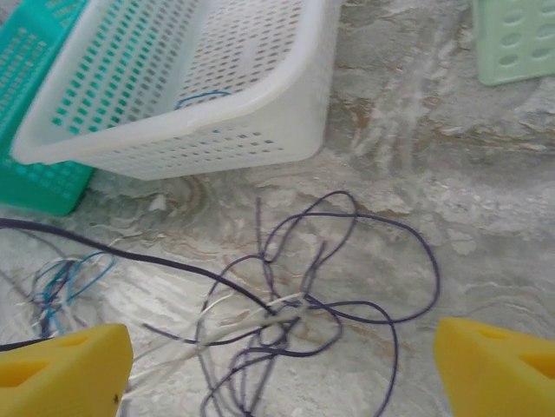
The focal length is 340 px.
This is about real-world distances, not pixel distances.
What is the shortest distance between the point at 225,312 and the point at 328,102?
172mm

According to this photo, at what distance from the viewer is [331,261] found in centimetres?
21.5

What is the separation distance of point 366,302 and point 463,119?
13.1 centimetres

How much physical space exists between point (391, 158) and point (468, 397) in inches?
6.67

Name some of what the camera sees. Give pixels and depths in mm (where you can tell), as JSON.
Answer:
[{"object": "white basket", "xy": [217, 114], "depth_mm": 161}, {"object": "dark cable", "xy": [320, 305]}, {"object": "marbled table", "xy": [486, 217], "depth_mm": 184}, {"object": "cream cable", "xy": [226, 330]}]

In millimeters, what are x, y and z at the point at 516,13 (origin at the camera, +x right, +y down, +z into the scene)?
(115, -95, 163)

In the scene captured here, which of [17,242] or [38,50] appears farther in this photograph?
[38,50]

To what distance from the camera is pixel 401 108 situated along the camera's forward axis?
0.24m

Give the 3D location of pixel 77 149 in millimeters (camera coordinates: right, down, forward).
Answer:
(-127, -37, 212)

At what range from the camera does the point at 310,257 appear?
22.3cm

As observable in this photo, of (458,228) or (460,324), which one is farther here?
(458,228)

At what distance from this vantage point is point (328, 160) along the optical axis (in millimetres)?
250

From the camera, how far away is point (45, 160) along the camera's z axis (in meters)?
0.23

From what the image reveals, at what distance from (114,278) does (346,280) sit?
8.49 inches

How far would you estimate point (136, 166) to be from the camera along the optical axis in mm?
282

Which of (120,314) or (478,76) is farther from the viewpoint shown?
(120,314)

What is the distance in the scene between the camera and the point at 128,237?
1.051ft

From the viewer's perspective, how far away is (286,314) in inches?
8.41
